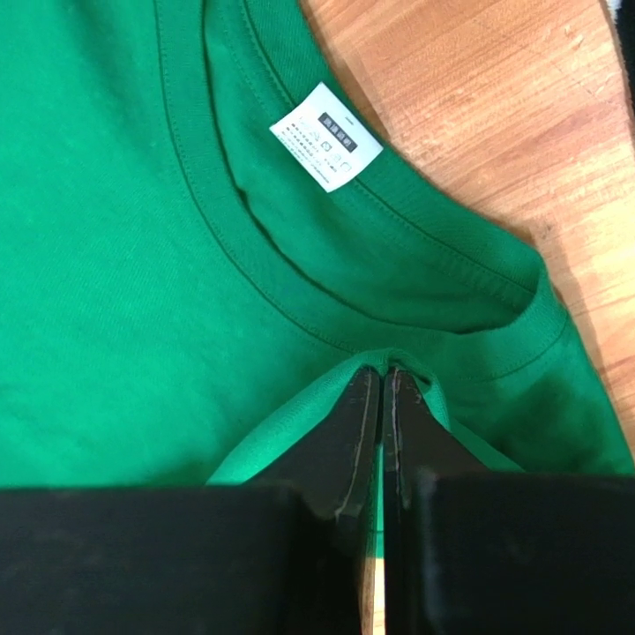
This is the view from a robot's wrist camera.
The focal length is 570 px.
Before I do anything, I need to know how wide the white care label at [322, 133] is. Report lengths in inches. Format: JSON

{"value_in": 1.2}

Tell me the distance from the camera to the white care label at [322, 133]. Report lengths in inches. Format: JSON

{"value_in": 7.9}

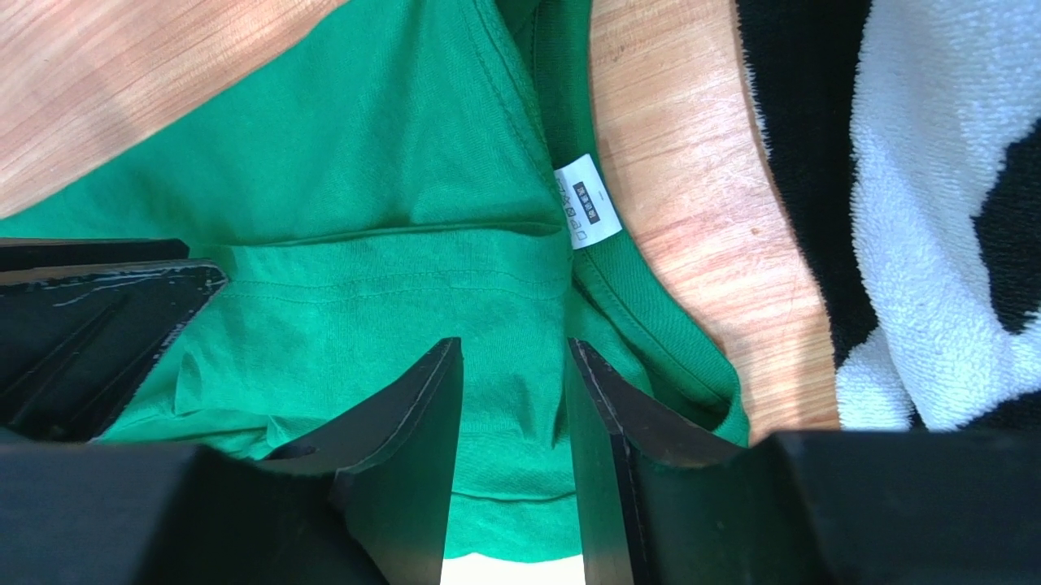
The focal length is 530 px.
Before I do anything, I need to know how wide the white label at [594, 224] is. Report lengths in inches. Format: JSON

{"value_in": 0.6}

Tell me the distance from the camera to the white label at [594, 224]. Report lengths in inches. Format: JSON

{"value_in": 7.2}

